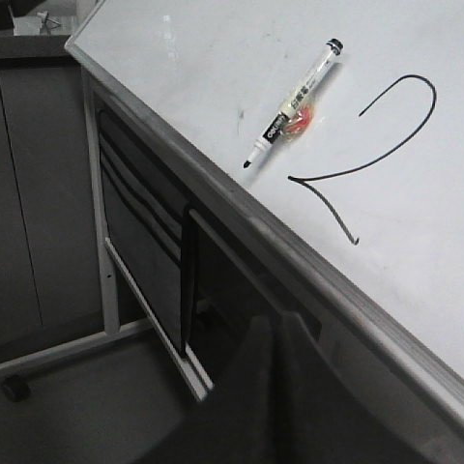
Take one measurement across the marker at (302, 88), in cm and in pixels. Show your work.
Actual size ≈ 13.6 cm
Endpoints: (245, 167), (338, 41)
Size in the image = √((338 - 245)² + (167 - 41)²) = 157 px
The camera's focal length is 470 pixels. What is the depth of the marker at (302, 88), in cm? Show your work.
Depth = focal length · actual size / size in the image = 470 · 13.6 / 157 = 40.7 cm
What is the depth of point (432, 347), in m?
0.28
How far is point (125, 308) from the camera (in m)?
1.33
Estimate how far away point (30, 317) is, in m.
1.20
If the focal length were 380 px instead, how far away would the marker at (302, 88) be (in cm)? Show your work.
Depth = focal length · actual size / size in the image = 380 · 13.6 / 157 = 32.9 cm
